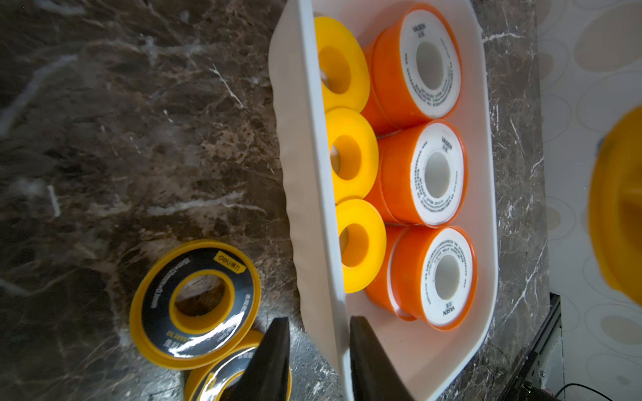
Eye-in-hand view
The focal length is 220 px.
[INFO] distance from camera to the worktop at (x=121, y=121): 10.6cm
[INFO] distance from camera to point (x=97, y=81): 10.1cm
[INFO] distance from camera to the storage box at (x=486, y=215): 18.1cm
[INFO] distance from camera to point (x=131, y=194): 10.8cm
